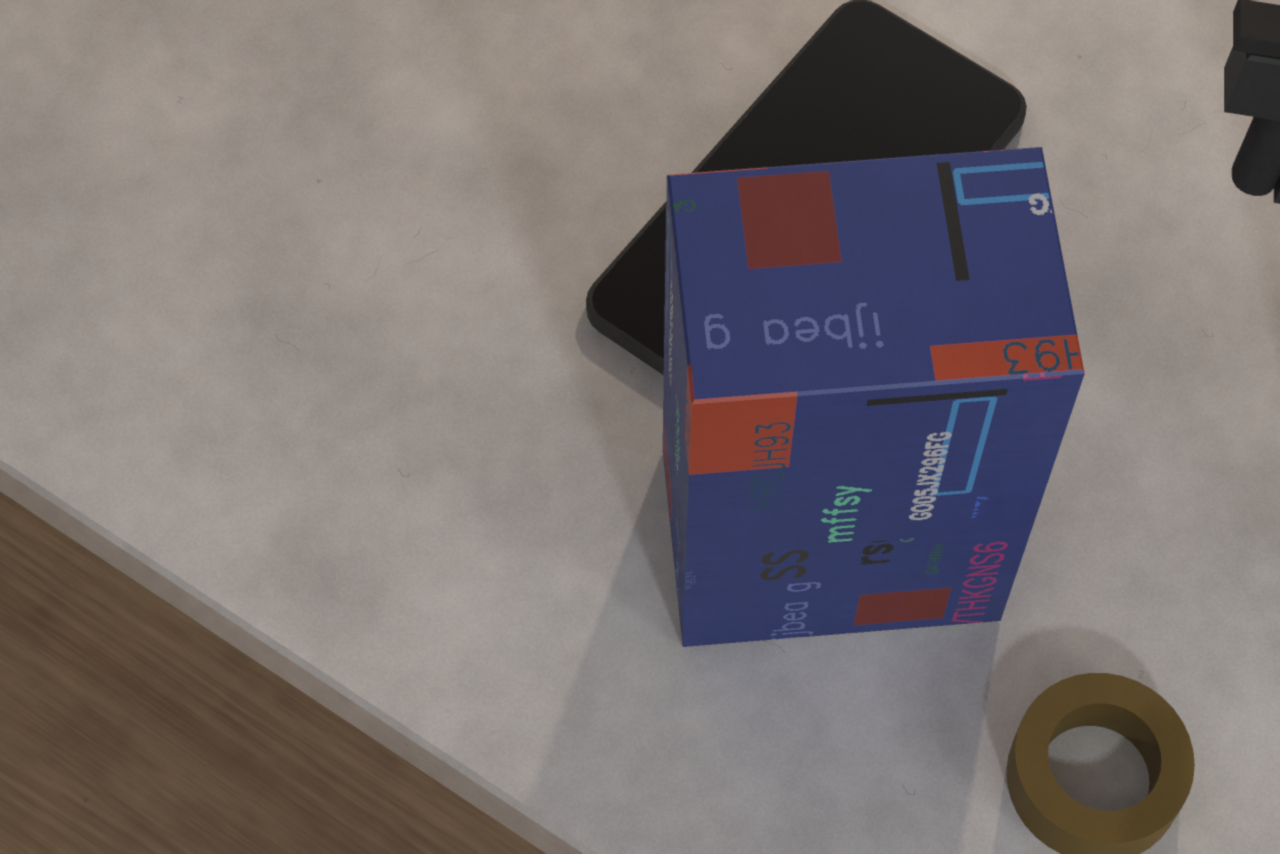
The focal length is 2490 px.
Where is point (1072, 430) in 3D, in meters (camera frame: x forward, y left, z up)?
(0.772, -0.134, -0.001)

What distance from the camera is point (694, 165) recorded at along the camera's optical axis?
815 mm

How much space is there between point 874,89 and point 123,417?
265 millimetres

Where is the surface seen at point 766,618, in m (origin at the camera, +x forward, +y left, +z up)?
(0.724, -0.037, -0.056)

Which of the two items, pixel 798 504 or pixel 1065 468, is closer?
pixel 798 504

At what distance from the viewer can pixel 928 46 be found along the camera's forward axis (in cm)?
82.6

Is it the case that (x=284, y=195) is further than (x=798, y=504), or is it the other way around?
(x=284, y=195)

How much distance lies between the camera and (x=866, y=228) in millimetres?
618

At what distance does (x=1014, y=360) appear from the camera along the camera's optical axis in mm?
601

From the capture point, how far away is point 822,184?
62.4 centimetres

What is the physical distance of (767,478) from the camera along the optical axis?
25.13 inches

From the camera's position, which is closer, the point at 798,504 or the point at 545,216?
the point at 798,504

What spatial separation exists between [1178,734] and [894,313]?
0.178 m

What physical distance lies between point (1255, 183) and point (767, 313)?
159mm

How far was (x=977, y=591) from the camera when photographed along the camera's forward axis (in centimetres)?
72.0

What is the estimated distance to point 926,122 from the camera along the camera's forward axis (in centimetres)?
81.3

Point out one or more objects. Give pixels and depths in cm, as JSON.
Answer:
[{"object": "box", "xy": [860, 390], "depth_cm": 59.9}]
